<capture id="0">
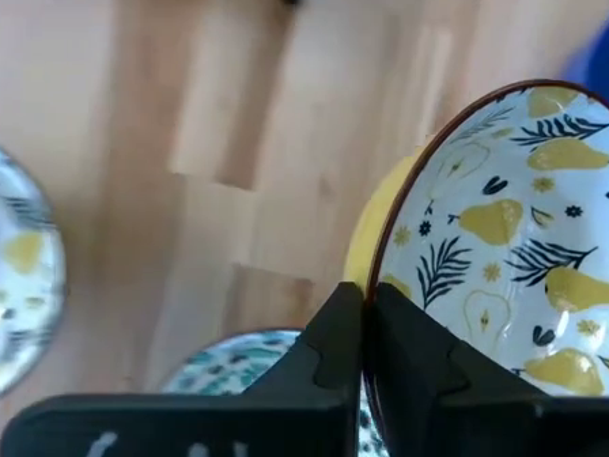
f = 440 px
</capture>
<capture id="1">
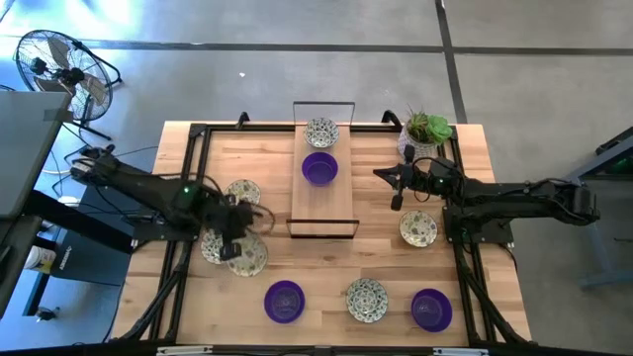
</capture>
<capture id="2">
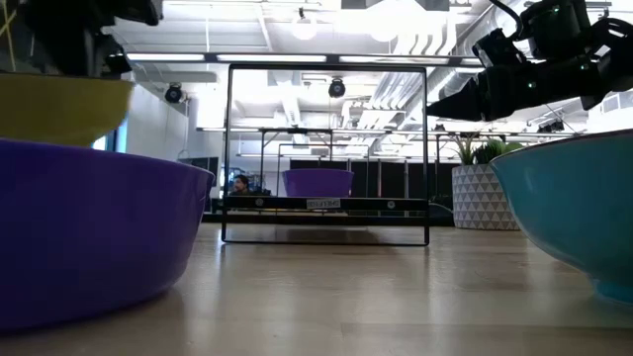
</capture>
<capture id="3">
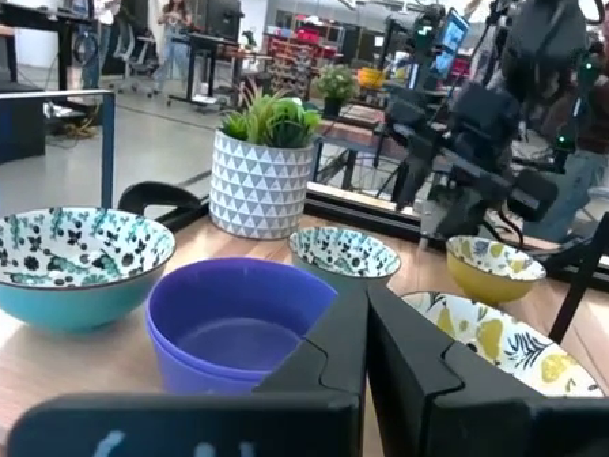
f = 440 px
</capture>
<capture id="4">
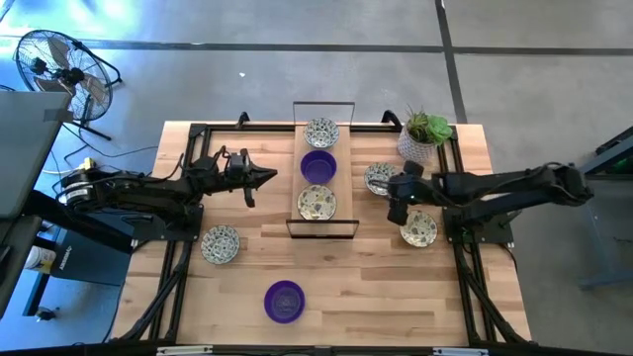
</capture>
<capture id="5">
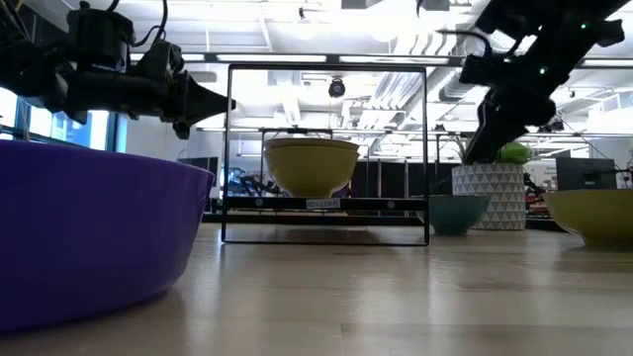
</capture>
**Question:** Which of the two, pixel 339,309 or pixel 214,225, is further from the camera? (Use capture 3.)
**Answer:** pixel 214,225

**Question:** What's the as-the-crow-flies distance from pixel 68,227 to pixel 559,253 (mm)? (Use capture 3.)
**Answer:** 635

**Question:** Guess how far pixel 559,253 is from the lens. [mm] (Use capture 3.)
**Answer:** 637

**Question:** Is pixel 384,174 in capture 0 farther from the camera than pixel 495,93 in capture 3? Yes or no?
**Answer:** no

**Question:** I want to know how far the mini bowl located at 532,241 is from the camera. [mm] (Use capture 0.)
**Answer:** 150

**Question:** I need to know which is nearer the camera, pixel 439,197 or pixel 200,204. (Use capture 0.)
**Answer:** pixel 439,197

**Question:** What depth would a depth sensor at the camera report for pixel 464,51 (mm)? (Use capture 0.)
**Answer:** 256

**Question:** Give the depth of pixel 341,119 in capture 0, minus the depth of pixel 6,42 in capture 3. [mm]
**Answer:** -3222

